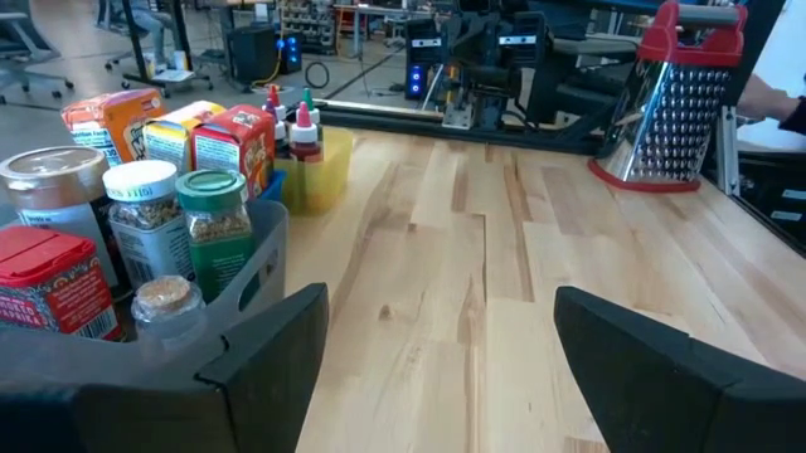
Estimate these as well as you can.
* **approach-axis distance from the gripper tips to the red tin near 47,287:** 112 mm.
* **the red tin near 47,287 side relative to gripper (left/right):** Left.
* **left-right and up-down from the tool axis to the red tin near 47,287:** Left 220 mm / down 56 mm.
